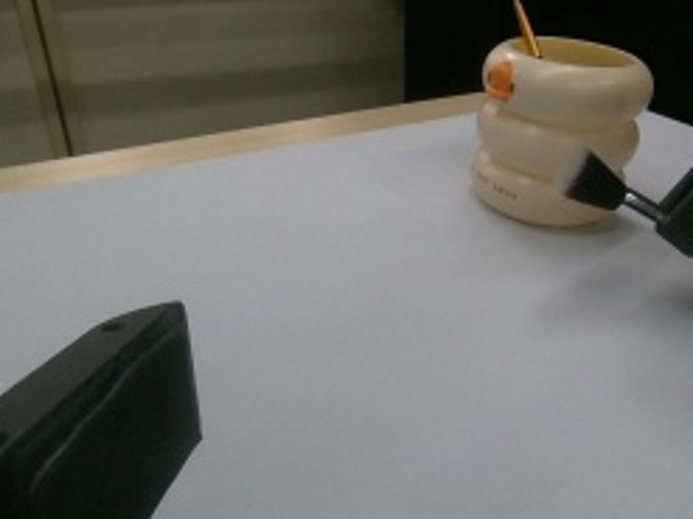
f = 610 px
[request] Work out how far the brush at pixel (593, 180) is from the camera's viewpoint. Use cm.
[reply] Approximately 27.0 centimetres.
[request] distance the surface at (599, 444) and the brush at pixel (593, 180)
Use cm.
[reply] Approximately 12.0 centimetres.
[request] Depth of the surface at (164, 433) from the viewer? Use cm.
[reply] Approximately 8.3 centimetres.
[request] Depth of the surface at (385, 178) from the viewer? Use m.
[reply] Approximately 0.431 metres.
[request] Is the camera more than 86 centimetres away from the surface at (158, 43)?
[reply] Yes.
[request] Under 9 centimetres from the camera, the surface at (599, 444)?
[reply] No.
